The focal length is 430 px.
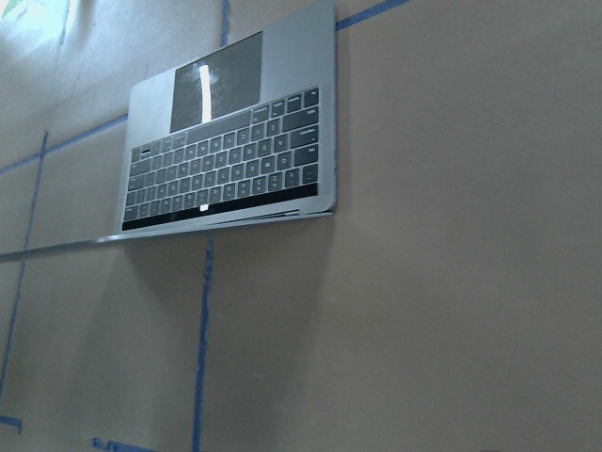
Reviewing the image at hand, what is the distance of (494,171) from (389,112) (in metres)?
0.10

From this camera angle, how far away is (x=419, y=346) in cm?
30.2

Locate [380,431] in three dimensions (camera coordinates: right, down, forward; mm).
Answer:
(55, 145, 304)

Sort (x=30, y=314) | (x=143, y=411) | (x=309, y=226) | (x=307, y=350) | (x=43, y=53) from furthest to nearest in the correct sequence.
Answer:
(x=43, y=53) → (x=30, y=314) → (x=143, y=411) → (x=309, y=226) → (x=307, y=350)

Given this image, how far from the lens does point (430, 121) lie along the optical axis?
1.103 ft

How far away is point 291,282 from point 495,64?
0.760ft

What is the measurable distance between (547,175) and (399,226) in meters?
0.10

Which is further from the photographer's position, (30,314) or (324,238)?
(30,314)

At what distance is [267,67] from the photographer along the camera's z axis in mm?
440

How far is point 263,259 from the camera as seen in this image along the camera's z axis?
39.7 centimetres

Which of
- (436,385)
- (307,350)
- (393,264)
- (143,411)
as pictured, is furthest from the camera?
(143,411)

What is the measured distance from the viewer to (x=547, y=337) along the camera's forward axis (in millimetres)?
261

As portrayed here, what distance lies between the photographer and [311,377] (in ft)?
1.13

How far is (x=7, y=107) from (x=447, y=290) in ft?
2.96

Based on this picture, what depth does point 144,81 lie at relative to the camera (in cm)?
56.6

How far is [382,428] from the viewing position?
304mm

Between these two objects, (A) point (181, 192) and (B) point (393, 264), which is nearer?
(B) point (393, 264)

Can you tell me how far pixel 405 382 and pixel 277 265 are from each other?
147 mm

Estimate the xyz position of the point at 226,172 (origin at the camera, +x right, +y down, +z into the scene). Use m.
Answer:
(-0.077, -0.052, 0.439)

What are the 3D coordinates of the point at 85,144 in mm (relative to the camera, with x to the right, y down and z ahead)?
(-316, -117, 633)

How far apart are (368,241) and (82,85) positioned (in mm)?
571

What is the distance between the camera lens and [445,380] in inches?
11.33

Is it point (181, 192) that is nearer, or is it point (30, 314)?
point (181, 192)
